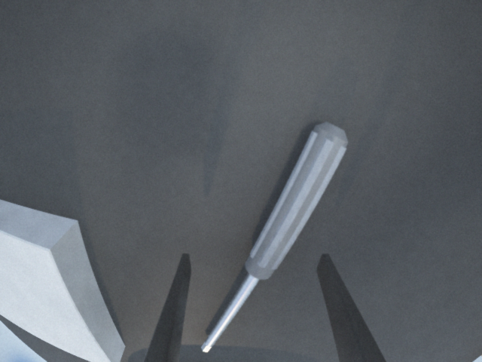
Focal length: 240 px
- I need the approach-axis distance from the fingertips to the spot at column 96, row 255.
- 1.4 centimetres
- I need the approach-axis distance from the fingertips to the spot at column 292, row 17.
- 2.2 centimetres
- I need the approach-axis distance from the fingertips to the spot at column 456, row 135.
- 1.7 centimetres
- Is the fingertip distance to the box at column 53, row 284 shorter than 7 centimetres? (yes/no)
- no
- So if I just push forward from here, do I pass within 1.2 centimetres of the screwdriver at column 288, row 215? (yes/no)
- no
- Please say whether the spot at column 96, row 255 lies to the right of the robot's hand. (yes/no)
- no
